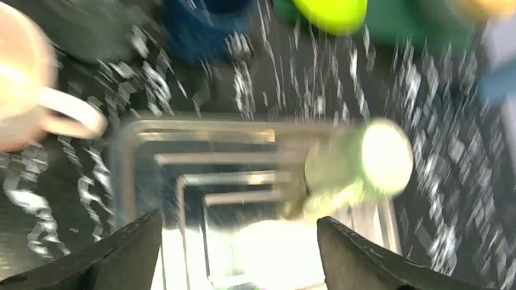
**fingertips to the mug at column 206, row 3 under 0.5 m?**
Yes.

